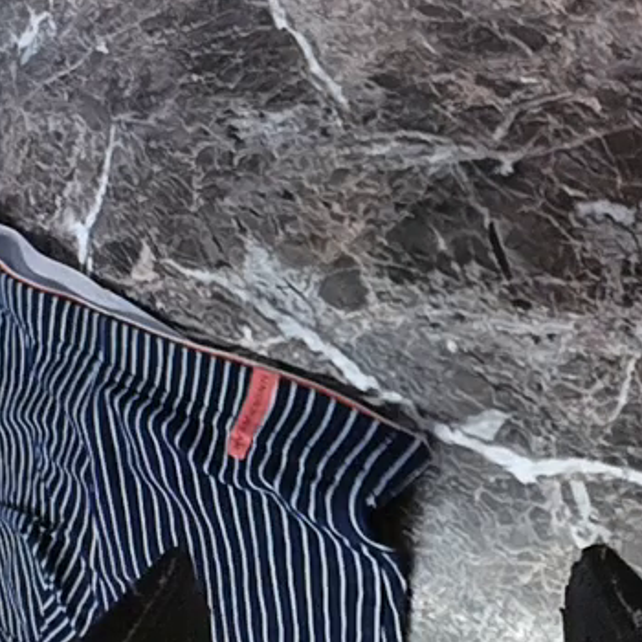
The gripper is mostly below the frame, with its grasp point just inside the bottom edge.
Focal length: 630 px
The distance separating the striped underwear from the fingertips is 0.192m.
